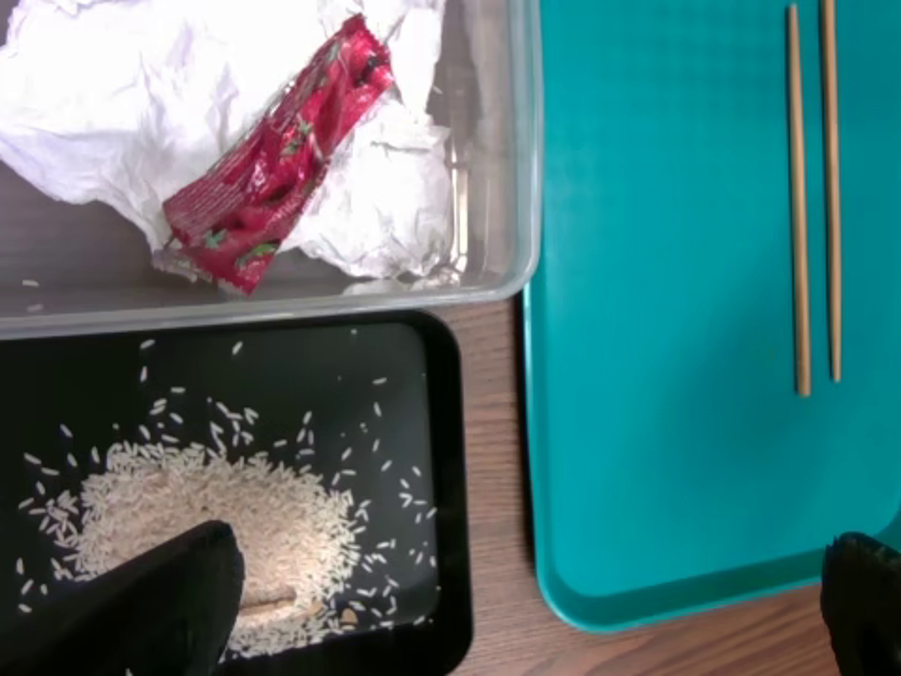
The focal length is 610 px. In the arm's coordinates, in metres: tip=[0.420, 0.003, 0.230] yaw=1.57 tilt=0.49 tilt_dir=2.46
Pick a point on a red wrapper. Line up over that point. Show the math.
Red wrapper: at (235, 213)
Spot straight below the gripper: (389, 368)
Gap right in the image ≈ -0.064 m
Gap up in the image ≈ 0.071 m
Image right, in the arm's axes = (cos(yaw), sin(yaw)) = (cos(1.57), sin(1.57)) = (0.001, 1.000)
Image up, in the arm's axes = (-sin(yaw), cos(yaw)) = (-1.000, 0.001)
Move = gap right × image right + gap up × image up = -0.064 × (0.001, 1.000) + 0.071 × (-1.000, 0.001) = (-0.071, -0.064) m
New position = tip + move = (0.420, 0.003) + (-0.071, -0.064) = (0.349, -0.061) m
Distance to move = √((-0.071)² + (-0.064)²) = 0.096 m
Lined up already (within 0.02 m)? 0.096 ≥ 0.02, so no
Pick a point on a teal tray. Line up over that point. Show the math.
Teal tray: at (706, 476)
Spot straight below the gripper: (389, 368)
Gap right in the image ≈ 0.196 m
Gap up in the image ≈ -0.075 m
Image right, in the arm's axes = (cos(yaw), sin(yaw)) = (cos(1.57), sin(1.57)) = (0.001, 1.000)
Image up, in the arm's axes = (-sin(yaw), cos(yaw)) = (-1.000, 0.001)
Move = gap right × image right + gap up × image up = 0.196 × (0.001, 1.000) + (-0.075) × (-1.000, 0.001) = (0.075, 0.196) m
New position = tip + move = (0.420, 0.003) + (0.075, 0.196) = (0.495, 0.199) m
Distance to move = √(0.075² + 0.196²) = 0.210 m
Lined up already (within 0.02 m)? 0.210 ≥ 0.02, so no
